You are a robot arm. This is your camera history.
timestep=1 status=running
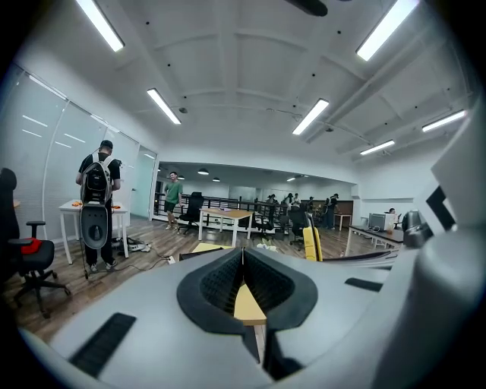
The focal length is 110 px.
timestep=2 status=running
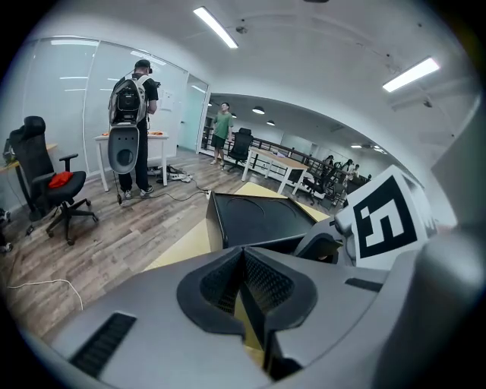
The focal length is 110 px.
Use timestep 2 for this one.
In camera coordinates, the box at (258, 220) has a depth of 0.7 feet.
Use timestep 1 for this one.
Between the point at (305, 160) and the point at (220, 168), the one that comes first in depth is the point at (305, 160).
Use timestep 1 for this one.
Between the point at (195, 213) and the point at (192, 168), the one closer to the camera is the point at (195, 213).
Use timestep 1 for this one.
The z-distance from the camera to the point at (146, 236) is 6.8 feet.
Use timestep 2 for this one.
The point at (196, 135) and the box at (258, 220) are 13.6 feet apart.
